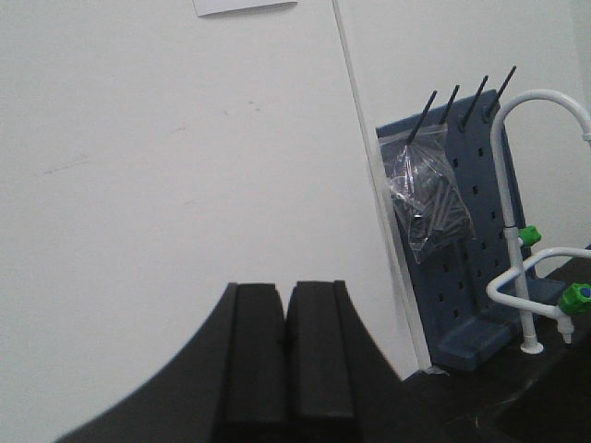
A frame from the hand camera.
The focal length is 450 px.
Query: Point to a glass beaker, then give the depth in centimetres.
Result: glass beaker not visible
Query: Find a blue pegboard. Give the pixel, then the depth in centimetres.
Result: (482, 201), 112.0 centimetres
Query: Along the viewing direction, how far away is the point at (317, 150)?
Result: 89.5 centimetres
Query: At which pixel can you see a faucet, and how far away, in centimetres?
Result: (530, 236), 97.3 centimetres
